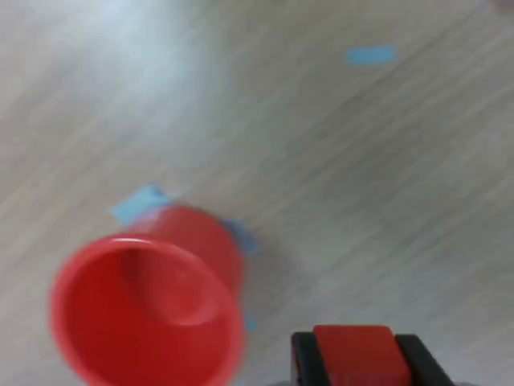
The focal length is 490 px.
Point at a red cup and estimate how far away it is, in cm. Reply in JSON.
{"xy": [145, 314], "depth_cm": 31.1}
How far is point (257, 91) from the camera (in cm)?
27.0
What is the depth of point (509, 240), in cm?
28.0
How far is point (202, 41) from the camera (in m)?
0.265
